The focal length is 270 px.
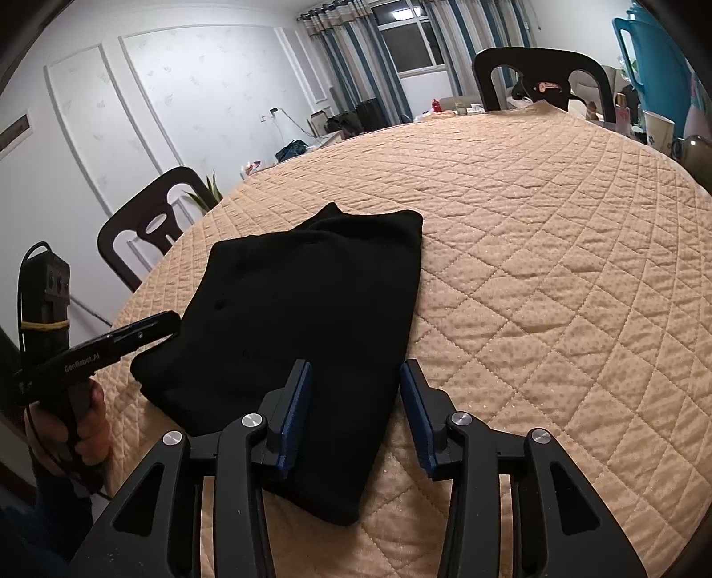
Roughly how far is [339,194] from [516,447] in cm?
33.4

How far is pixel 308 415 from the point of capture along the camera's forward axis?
117 mm

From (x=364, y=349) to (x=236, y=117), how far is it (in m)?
2.525

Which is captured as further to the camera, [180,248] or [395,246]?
[180,248]

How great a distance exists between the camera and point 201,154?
1.557 metres

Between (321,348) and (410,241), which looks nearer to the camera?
(321,348)

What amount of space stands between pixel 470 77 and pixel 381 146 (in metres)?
4.062

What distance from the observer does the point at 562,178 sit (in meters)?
0.203

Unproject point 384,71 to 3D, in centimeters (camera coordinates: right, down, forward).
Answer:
(45.0, -336.0, 301.7)

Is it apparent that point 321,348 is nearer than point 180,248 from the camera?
Yes

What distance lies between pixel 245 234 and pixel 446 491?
0.374 metres

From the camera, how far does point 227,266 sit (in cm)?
22.1

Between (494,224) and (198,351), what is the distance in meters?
0.240

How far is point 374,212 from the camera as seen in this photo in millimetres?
264

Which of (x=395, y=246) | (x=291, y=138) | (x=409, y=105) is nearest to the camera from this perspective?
(x=395, y=246)

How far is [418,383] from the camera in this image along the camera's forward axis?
3.85 inches

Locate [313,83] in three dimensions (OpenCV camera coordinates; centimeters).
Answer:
(-57.2, -307.2, 299.9)

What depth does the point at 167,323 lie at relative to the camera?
18.0 centimetres

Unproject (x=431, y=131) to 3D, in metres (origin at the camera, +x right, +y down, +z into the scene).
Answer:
(0.150, -0.322, 0.443)

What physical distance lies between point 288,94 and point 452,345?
3.455m

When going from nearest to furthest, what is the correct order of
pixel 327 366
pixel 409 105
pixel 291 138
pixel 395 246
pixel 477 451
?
1. pixel 477 451
2. pixel 327 366
3. pixel 395 246
4. pixel 291 138
5. pixel 409 105

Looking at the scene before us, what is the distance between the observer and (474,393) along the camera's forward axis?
0.365 feet

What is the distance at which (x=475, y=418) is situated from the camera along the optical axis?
0.074 m
